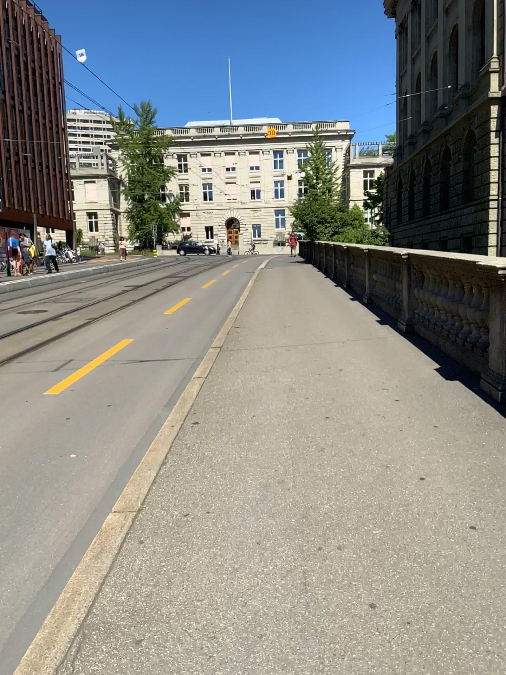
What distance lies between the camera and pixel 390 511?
2.77 metres

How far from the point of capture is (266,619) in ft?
6.77

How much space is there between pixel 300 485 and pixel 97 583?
47.7 inches

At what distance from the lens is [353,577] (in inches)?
89.5

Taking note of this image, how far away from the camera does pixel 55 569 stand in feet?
8.38

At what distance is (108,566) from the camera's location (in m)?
2.47

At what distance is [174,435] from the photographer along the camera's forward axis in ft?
13.4

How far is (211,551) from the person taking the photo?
8.28 feet

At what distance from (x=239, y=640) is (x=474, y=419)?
2593mm

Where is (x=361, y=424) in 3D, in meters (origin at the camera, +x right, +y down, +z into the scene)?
(0.75, 0.62, 3.94)

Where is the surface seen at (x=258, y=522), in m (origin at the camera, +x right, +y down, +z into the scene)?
(0.02, 0.91, 2.76)

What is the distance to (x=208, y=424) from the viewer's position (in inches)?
165

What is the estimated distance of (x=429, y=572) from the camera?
227 cm

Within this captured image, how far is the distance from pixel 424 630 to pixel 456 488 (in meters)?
1.14

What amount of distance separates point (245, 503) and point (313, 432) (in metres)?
1.05

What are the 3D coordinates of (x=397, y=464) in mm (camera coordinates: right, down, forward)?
(845, 754, 3301)

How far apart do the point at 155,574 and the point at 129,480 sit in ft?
3.41
